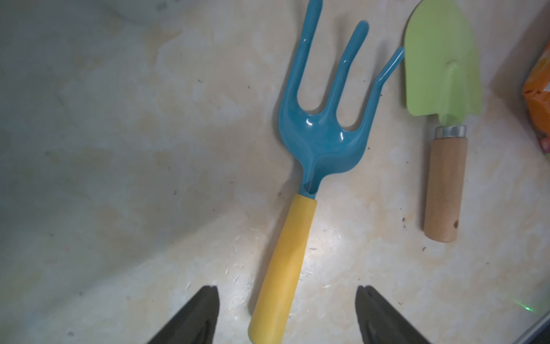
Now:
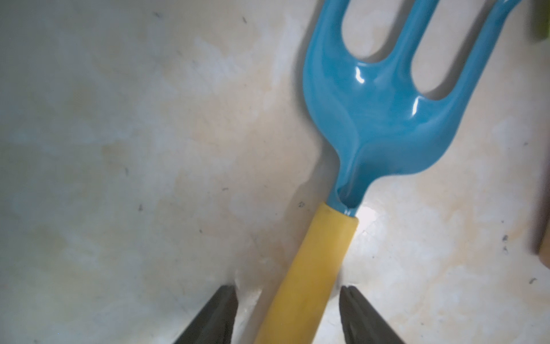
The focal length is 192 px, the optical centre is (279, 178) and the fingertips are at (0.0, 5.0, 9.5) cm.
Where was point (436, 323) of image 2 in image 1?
[368, 279]
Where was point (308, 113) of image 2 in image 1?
[283, 139]
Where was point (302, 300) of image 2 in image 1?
[288, 257]
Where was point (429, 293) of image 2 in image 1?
[361, 256]
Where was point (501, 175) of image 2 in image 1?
[396, 180]
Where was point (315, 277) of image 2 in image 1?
[295, 240]
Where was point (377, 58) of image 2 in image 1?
[317, 111]
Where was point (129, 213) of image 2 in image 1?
[166, 196]
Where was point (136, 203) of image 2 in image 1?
[172, 190]
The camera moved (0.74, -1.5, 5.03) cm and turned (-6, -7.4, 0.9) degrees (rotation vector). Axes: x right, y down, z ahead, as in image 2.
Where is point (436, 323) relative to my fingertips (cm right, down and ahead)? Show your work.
Same point in image 1: (368, 279)
Lens distortion: small
Corrected for the turn = (368, 279) rotated by (6, 7.4, -0.9) degrees = (396, 259)
Disparity in y = 259 − 323 = -64 px
Pixels from centre = 259 − 178 = 81 px
Depth = (focal length × move down − pixels from centre × move ahead) / disparity = (192 × (-1.5) − 81 × 5.03) / (-64) = (-288 − 407.43) / (-64) = -695.43 / (-64) = 10.9 cm
Right of the camera ≈ 8.9 cm
Down from the camera ≈ 7.7 cm
From the fingertips = (right, down, depth) − fingertips = (8.9, 7.7, 10.9) − (0.0, 5.0, 9.5) = (8.9, 2.7, 1.4) cm
Between the fingers? no
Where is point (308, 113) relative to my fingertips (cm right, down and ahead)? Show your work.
Same point in image 1: (283, 139)
Lens distortion: small
Corrected for the turn = (283, 139) rotated by (6, 7.4, -0.9) degrees = (308, 117)
Disparity in y = 117 − 113 = 4 px, too small to triangulate
Depth ≈ 7.8 cm
Right of the camera = (x − centre x) × depth / focal length = (308 − 279) × 7.8 / 192 = 1.2 cm
Down from the camera = (y − centre y) × depth / focal length = (113 − 178) × 7.8 / 192 = -2.6 cm
From the fingertips = (right, down, depth) − fingertips = (1.2, -2.6, 7.8) − (0.0, 5.0, 9.5) = (1.2, -7.6, -1.7) cm
Between the fingers? no
